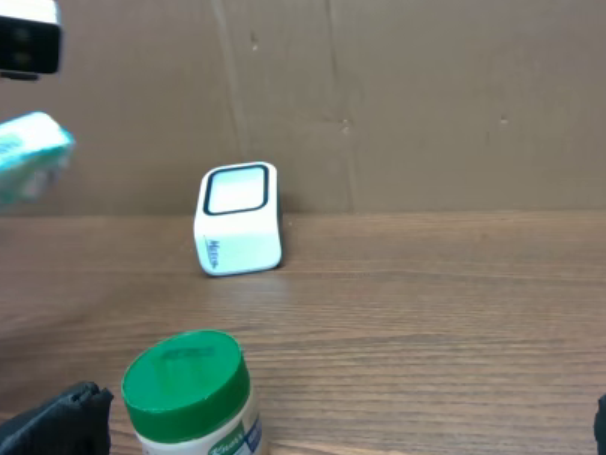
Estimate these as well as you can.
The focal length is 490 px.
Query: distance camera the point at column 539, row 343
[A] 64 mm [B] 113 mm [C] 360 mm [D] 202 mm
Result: C
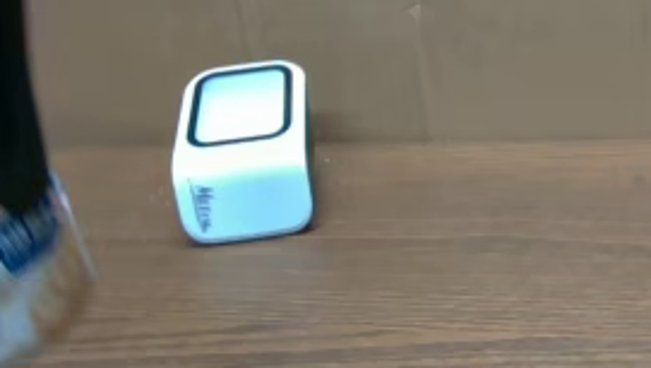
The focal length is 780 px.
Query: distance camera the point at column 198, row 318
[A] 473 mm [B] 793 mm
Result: A
